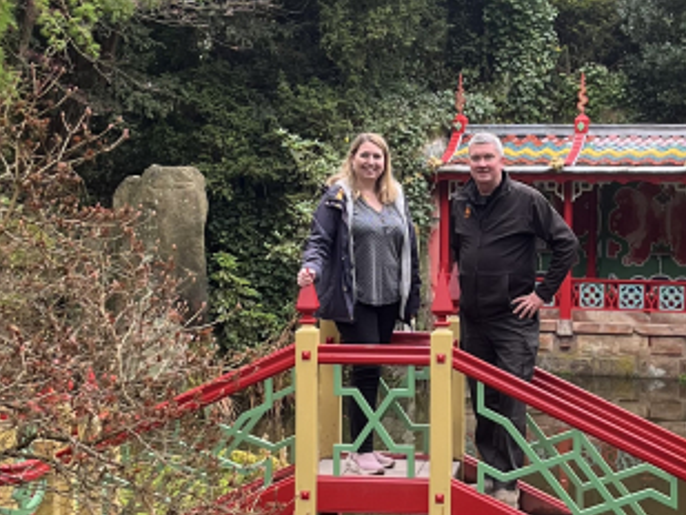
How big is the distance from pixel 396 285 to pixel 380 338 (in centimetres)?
31

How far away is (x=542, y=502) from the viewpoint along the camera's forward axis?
6.69 meters

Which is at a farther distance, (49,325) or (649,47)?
(649,47)

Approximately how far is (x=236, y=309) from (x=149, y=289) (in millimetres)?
10740

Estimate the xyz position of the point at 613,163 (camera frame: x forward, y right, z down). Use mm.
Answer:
(19321, 3689, -1283)

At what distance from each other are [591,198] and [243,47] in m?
5.71

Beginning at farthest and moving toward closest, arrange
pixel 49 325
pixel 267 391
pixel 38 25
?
pixel 38 25, pixel 267 391, pixel 49 325

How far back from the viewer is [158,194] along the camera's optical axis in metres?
16.2

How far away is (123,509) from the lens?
208 inches

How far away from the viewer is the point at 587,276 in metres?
20.6

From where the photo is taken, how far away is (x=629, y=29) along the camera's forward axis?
24.5 metres

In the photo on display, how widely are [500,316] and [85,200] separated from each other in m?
12.1

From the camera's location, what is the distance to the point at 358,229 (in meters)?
6.53

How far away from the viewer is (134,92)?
19139 millimetres

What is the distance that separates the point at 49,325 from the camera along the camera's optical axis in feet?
18.1

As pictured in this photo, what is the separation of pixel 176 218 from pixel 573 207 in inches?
296

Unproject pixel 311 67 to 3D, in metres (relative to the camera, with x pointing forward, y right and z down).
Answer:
(21.09, -0.46, -2.80)

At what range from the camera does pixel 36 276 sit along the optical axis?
5857 millimetres

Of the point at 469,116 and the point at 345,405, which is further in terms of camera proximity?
the point at 469,116

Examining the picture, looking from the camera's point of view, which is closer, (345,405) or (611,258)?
(345,405)

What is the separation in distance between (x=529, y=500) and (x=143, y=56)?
13.9 metres

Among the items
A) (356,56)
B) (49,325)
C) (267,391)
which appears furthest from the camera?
(356,56)

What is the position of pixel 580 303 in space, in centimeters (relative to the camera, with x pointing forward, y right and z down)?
(1998, 335, 64)
